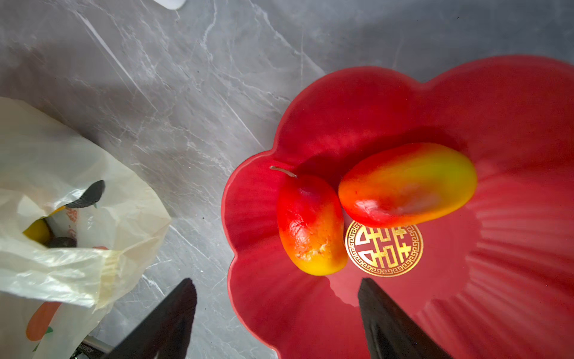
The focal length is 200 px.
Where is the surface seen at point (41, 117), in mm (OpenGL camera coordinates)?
(-272, 61, -229)

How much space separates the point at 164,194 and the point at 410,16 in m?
0.276

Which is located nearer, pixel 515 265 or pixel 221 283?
pixel 515 265

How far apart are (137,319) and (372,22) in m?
0.461

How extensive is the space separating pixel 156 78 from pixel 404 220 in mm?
250

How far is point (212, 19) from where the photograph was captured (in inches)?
6.95

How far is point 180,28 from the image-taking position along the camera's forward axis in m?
0.187

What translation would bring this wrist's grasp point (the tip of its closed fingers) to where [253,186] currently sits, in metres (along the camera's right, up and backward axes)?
(-0.020, 0.042, -0.061)

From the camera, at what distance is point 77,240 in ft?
1.023

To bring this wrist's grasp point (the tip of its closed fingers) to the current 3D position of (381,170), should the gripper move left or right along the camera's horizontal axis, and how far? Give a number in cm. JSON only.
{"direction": "right", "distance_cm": 6.2}

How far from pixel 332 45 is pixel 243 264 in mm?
179

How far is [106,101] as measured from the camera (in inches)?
9.21

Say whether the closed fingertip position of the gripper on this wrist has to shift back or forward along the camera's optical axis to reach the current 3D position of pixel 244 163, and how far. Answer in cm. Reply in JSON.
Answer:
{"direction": "forward", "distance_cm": 4.7}

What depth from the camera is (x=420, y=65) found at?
0.140 metres

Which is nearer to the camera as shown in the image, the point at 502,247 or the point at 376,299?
the point at 376,299

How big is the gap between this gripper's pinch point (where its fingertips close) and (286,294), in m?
0.110

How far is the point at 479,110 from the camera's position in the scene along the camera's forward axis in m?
0.112

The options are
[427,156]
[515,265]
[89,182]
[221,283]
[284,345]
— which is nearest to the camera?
[427,156]

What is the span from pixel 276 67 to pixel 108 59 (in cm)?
19.4

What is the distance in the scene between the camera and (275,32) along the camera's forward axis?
163 millimetres

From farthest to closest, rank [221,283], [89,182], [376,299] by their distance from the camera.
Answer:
[221,283] > [89,182] > [376,299]

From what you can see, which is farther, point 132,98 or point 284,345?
point 132,98

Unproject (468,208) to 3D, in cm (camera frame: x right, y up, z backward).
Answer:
(13.8, -2.4, -14.7)

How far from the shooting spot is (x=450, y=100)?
0.360 ft

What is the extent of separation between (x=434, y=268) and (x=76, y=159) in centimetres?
35.3

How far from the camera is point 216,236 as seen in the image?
0.753 feet

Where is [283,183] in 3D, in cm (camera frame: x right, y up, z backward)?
(0.2, -0.7, -15.6)
